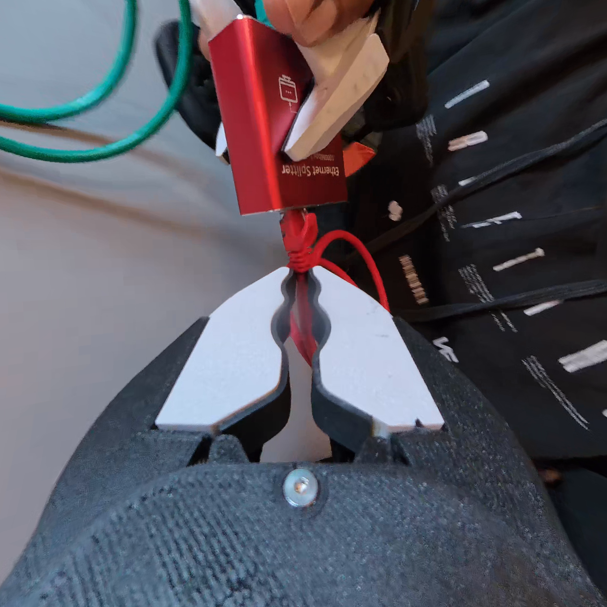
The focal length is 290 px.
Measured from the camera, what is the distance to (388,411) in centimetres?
6.8

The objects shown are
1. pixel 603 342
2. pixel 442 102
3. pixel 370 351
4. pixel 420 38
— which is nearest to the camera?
pixel 370 351

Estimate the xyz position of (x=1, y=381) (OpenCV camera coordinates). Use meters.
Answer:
(-0.118, 0.030, 0.115)

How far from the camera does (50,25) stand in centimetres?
16.9

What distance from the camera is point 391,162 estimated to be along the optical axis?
0.292 metres

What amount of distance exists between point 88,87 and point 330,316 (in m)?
0.214

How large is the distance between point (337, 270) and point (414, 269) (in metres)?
0.145

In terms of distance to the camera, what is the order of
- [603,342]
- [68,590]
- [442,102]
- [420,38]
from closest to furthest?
1. [68,590]
2. [420,38]
3. [603,342]
4. [442,102]

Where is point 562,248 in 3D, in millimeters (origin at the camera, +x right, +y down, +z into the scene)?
(203, -44, 226)

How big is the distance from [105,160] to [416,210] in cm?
25.0

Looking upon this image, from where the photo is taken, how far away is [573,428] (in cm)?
21.8

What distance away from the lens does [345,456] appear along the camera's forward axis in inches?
8.72

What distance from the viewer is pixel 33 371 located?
122mm

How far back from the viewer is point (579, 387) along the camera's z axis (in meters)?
0.216

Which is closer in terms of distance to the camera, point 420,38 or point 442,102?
point 420,38

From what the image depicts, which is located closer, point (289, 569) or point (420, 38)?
point (289, 569)

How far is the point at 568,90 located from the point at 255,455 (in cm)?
37.8

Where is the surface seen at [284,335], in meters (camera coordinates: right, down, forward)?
(-0.007, 0.011, 0.106)

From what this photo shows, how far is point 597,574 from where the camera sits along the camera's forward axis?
19.9cm

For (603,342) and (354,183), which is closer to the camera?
(603,342)

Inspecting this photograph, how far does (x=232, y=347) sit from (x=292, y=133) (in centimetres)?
8.2

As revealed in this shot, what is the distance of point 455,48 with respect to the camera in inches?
11.02

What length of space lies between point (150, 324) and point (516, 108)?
0.346m
